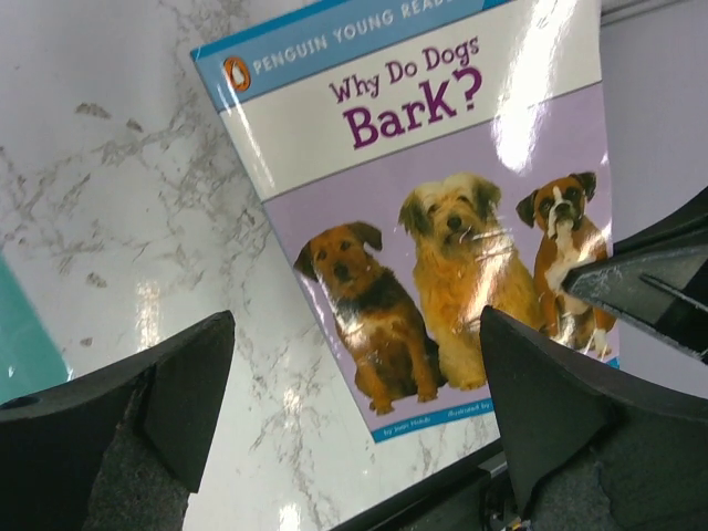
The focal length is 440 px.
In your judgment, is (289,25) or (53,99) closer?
(289,25)

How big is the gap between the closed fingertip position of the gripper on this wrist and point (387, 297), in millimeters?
68

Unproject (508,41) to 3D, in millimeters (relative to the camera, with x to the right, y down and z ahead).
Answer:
(58, -88, 168)

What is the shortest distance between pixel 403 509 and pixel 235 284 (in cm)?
30.5

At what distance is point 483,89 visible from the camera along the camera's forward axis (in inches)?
6.88

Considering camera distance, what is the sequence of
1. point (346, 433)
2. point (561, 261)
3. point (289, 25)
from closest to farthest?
1. point (289, 25)
2. point (561, 261)
3. point (346, 433)

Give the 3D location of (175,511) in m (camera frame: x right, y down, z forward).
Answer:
(-0.044, 0.058, 0.102)

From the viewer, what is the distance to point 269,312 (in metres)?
0.315

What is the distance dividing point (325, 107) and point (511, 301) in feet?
0.427

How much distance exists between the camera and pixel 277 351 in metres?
0.321

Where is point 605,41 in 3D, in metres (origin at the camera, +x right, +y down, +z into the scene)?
(0.456, -0.419, 0.796)

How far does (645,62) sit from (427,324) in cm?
80.4

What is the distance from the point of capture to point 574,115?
7.18 inches

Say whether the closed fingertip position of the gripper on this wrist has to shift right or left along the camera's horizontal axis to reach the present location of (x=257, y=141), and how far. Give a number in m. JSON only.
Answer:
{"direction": "left", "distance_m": 0.040}

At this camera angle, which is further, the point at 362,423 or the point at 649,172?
the point at 649,172

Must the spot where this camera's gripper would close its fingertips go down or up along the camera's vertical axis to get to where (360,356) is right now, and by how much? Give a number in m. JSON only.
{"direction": "down", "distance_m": 0.029}

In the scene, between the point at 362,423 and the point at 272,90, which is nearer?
the point at 272,90

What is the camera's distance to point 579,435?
82mm

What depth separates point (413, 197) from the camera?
0.194 metres

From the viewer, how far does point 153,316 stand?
25.9 centimetres

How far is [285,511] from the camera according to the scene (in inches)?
13.19

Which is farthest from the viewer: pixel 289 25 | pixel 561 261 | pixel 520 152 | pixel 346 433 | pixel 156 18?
pixel 346 433

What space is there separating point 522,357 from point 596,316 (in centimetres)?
14.5

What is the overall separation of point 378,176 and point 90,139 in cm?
16.2

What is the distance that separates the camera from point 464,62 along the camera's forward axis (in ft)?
0.555

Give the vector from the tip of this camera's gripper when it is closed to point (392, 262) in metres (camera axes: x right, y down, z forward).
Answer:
(0.017, -0.021, 0.059)

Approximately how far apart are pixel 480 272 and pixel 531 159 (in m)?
0.057
